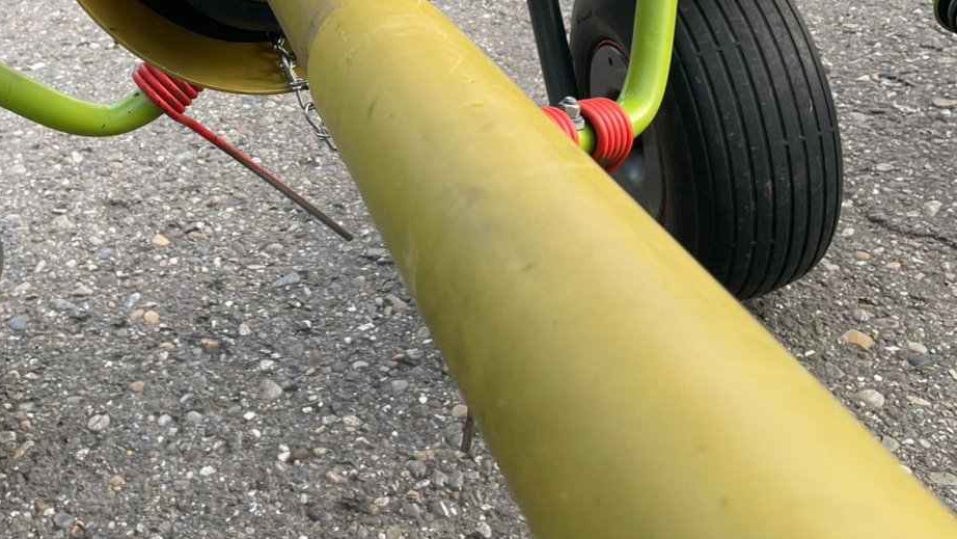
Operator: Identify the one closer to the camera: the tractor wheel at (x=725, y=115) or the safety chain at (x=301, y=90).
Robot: the safety chain
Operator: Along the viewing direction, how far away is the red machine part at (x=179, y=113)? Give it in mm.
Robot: about 1794mm
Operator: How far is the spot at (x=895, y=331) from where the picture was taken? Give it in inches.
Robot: about 76.7in
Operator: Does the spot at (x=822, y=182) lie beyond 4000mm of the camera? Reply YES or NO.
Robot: NO
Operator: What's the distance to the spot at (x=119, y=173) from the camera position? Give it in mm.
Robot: about 2486mm
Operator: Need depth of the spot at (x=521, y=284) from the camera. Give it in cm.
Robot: about 84.0cm
